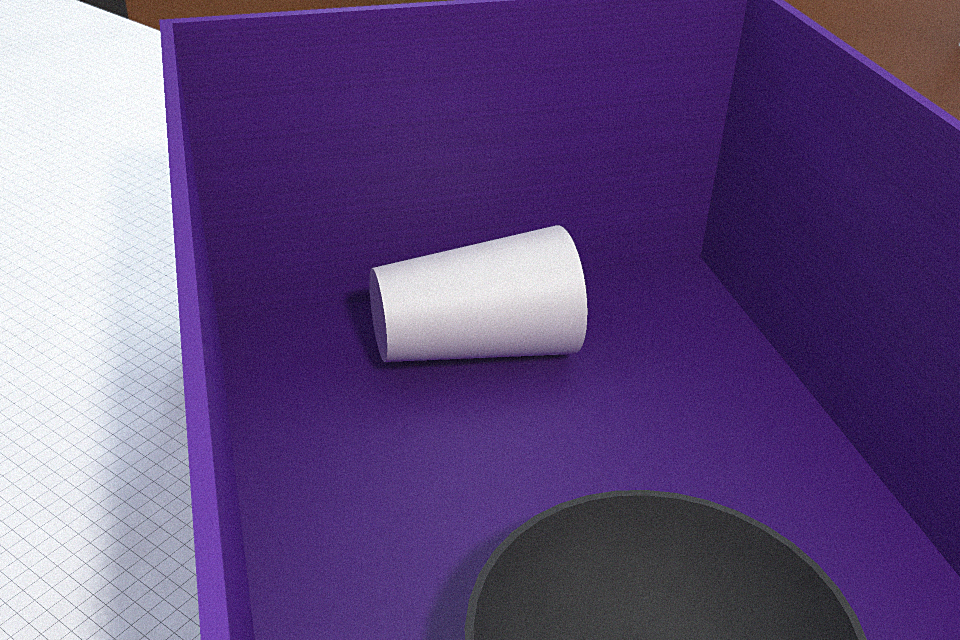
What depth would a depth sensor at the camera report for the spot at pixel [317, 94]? 50.4 cm
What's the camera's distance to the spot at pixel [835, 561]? 43.9 cm
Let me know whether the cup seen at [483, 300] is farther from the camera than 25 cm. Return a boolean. true
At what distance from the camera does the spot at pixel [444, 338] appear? 50.1 cm
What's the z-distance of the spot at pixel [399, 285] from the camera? 49.7 cm
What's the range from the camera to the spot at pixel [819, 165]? 49.3 cm
